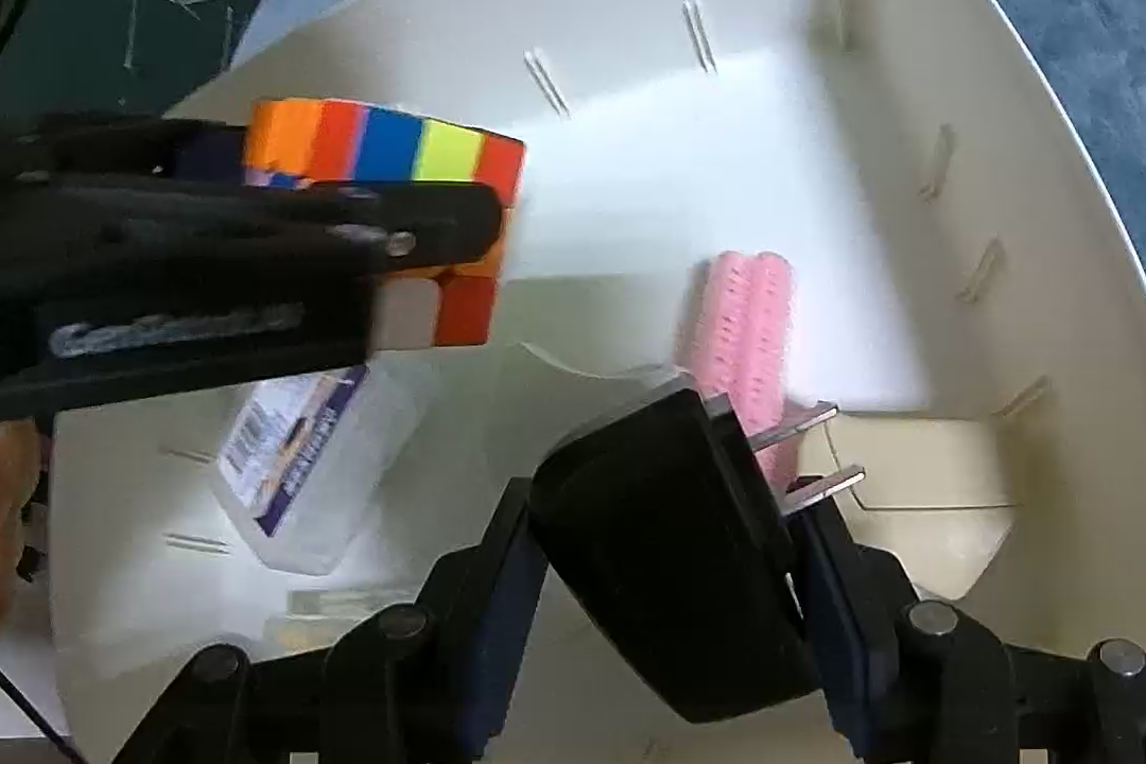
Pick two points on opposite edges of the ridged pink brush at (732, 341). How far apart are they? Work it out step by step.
True size ≈ 2.6 cm
Endpoints: (692, 339), (785, 345)
Size in pixels = sqrt((785 - 692)^2 + (345 - 339)^2) = 93 px
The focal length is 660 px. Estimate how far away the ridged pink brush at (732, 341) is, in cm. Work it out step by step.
Distance = focal length * true size / size in pixels = 660 * 2.6 / 93 = 18.5 cm
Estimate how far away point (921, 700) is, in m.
0.066
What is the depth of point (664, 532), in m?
0.100
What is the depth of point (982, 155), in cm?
14.8
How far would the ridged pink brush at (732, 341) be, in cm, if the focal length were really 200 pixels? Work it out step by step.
Distance = focal length * true size / size in pixels = 200 * 2.6 / 93 = 5.6 cm
